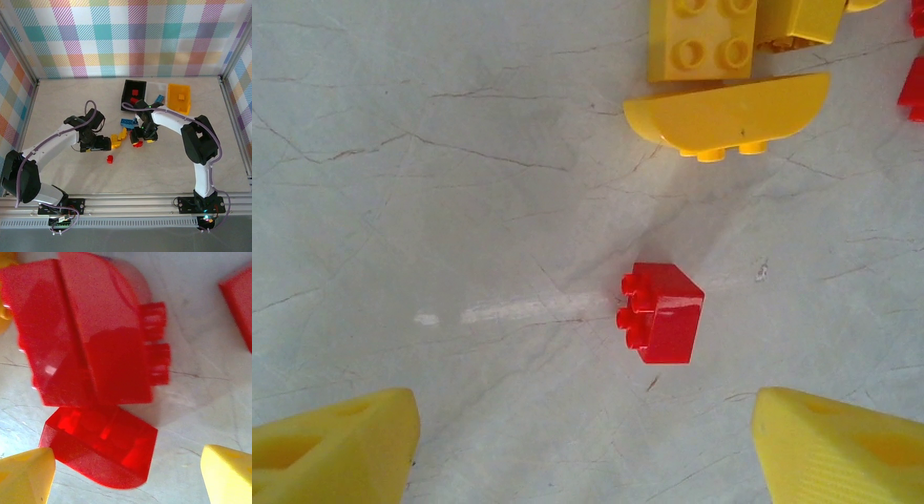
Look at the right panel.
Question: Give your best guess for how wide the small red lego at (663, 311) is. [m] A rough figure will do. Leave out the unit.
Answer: 0.03

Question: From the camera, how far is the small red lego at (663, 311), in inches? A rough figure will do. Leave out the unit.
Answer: 6

